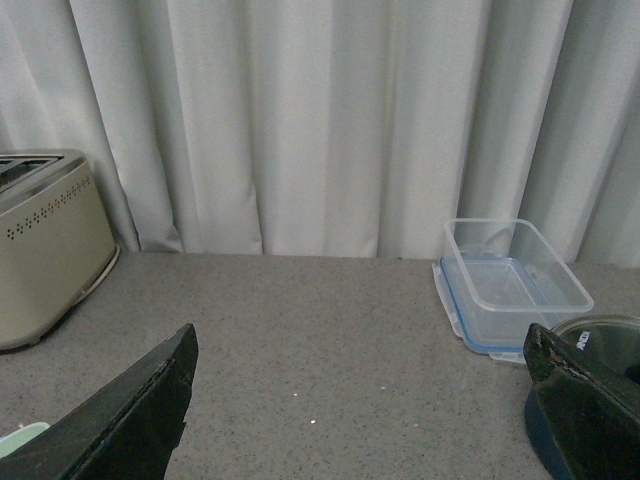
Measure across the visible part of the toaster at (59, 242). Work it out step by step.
Real size ≈ 24.4 cm
Opposite edges: (59, 318), (60, 150)
Size in the image = √((60 - 59)² + (318 - 150)²) = 168 px
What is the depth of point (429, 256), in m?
0.66
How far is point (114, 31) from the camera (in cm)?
49.8
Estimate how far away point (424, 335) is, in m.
0.50
